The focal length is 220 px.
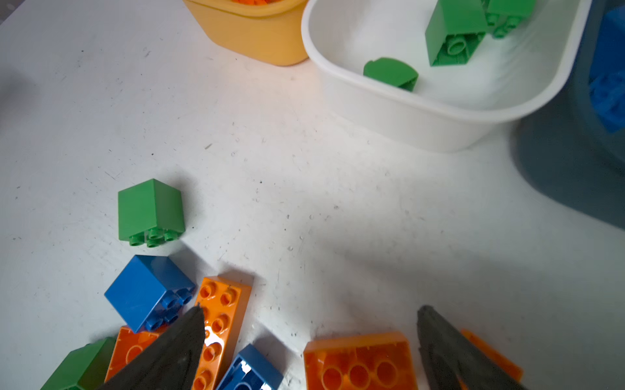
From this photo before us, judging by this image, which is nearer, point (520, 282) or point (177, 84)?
point (520, 282)

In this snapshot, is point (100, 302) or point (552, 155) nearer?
point (552, 155)

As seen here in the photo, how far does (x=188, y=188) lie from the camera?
0.205 m

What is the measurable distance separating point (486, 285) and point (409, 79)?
14.9 cm

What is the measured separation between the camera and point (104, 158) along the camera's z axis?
229 millimetres

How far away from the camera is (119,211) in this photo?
17.1 cm

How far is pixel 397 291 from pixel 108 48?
16.45 inches

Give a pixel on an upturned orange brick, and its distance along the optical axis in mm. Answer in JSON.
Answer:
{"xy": [358, 364], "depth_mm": 132}

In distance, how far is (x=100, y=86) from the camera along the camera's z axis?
0.855 feet

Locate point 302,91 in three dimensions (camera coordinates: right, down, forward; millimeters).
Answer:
(-9, -94, 219)

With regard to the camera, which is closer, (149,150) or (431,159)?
(431,159)

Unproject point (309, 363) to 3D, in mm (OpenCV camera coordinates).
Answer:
(-1, 100, 135)

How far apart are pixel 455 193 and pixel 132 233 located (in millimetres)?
248

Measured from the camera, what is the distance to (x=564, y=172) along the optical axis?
0.132 m

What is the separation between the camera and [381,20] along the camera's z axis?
22.7 centimetres

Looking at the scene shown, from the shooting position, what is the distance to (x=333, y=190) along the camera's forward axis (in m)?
0.186

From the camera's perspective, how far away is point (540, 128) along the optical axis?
140mm

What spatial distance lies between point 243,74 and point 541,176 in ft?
0.883
